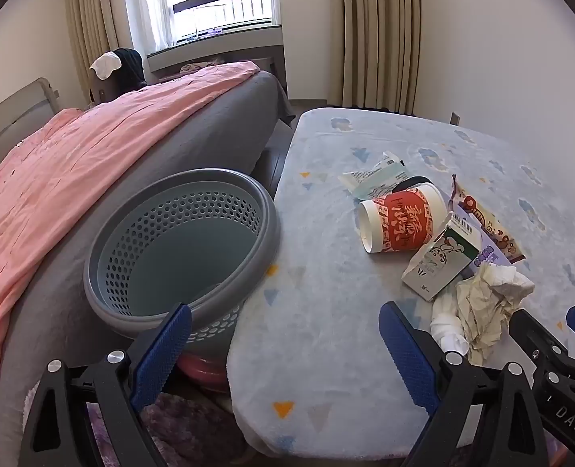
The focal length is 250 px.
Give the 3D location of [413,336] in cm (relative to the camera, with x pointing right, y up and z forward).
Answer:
(4.8, -3.9, 8.0)

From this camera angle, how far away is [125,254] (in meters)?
0.332

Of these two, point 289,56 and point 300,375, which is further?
point 289,56

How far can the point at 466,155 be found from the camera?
0.412m

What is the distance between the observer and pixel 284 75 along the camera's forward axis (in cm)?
192.4

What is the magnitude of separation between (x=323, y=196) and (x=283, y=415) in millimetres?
260

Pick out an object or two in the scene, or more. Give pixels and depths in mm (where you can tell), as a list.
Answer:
- pink cover [64,179]
- pale blue patterned table [324,291]: 223 mm
- purple fluffy rug [188,431]: 267 mm
- grey perforated bin [180,251]: 426 mm

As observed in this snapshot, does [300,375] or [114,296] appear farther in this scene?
[114,296]

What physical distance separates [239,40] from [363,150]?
2104 millimetres

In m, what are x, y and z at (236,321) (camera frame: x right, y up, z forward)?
(-0.048, -0.084, 0.221)

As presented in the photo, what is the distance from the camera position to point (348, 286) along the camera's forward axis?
226 millimetres

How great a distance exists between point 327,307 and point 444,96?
5.265 feet

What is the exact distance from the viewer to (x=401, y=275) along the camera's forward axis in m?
0.229

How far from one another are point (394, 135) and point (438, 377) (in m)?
0.515

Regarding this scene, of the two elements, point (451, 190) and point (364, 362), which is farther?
point (451, 190)

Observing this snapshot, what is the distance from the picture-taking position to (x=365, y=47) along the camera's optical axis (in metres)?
1.385

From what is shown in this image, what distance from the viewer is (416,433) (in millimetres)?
123

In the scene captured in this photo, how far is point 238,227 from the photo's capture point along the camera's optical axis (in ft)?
1.312
